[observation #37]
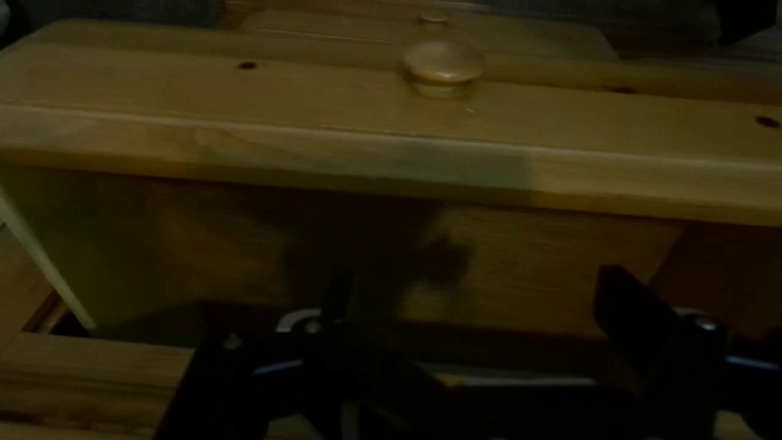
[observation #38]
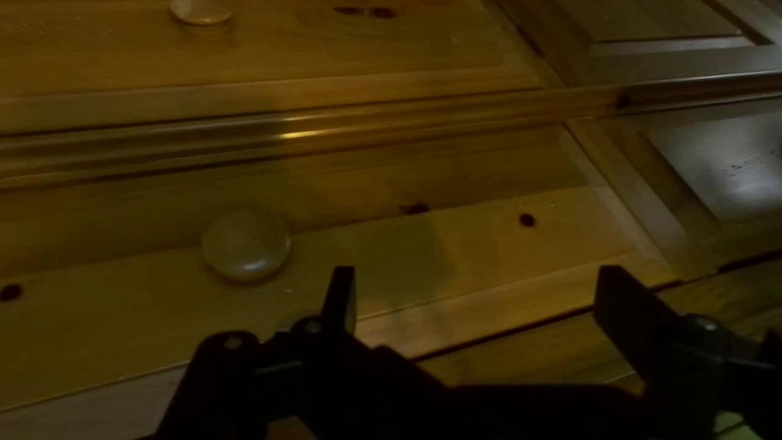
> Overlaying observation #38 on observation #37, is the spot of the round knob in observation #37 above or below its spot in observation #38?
Above.
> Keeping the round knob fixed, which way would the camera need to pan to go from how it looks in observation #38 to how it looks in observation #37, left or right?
Left.
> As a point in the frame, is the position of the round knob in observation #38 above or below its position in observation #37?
Below.
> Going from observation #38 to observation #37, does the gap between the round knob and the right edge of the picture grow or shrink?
Shrink.
